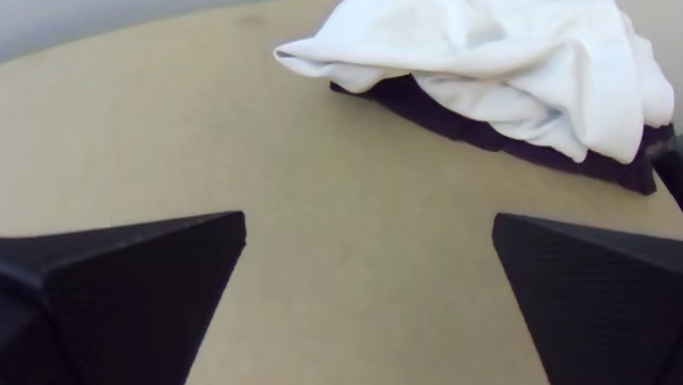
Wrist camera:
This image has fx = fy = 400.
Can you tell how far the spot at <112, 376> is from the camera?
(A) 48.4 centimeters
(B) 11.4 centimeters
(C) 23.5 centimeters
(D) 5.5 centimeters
D
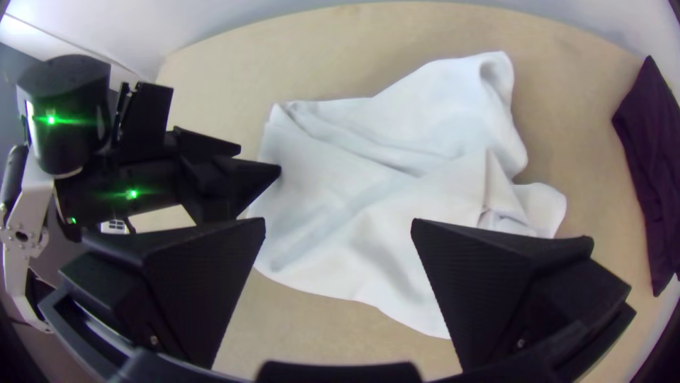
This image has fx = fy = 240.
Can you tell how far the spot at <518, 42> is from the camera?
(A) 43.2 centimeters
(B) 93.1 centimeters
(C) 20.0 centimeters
C
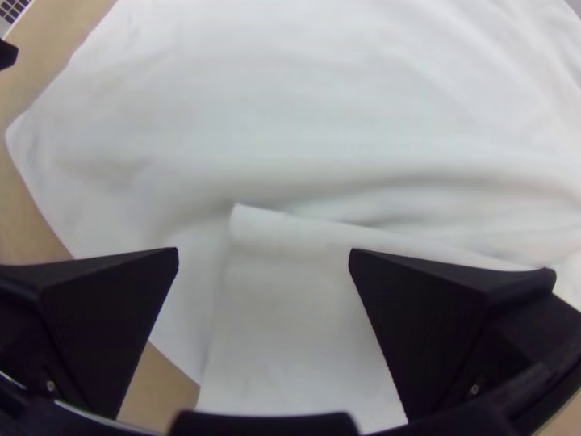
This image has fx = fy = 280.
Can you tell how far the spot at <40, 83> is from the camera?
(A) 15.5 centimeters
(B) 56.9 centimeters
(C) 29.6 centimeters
A
